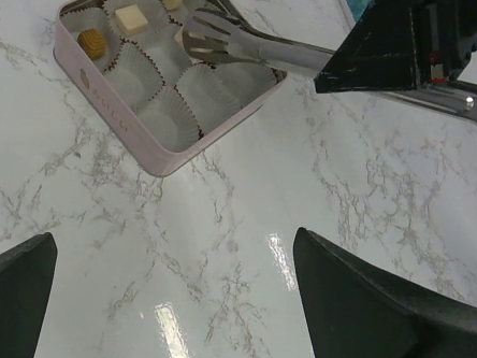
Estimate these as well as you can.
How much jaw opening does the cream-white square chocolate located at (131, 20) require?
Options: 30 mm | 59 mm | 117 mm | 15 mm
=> 30 mm
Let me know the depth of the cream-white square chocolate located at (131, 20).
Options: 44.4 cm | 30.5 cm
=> 44.4 cm
